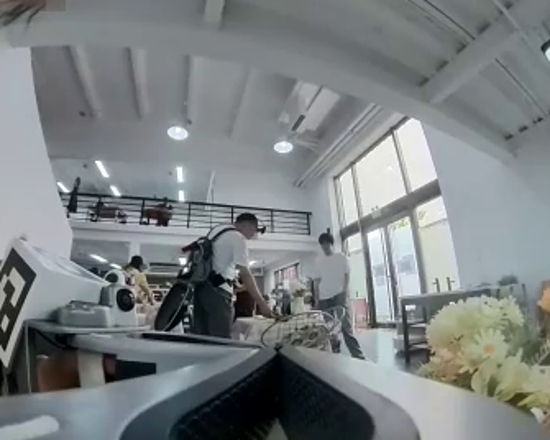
<question>What's the depth of the spot at (324, 268) in this frame, in metres? Leave out the unit.</question>
<answer>3.18</answer>
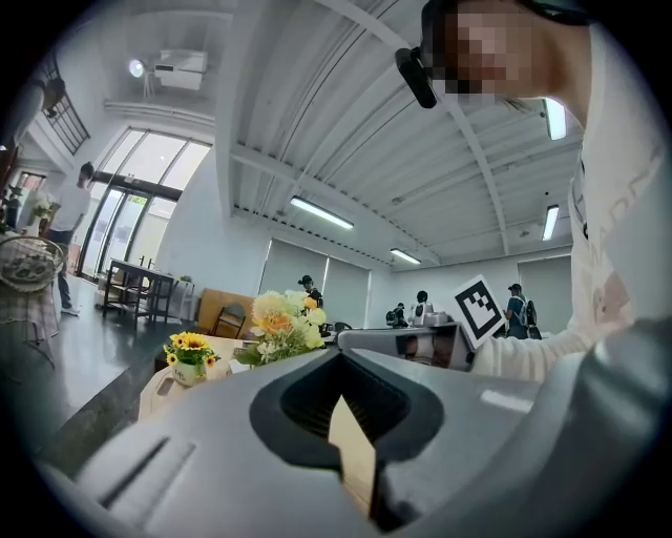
<question>What's the depth of the spot at (300, 241) in this frame, in metres? Leave out the unit.</question>
<answer>4.11</answer>
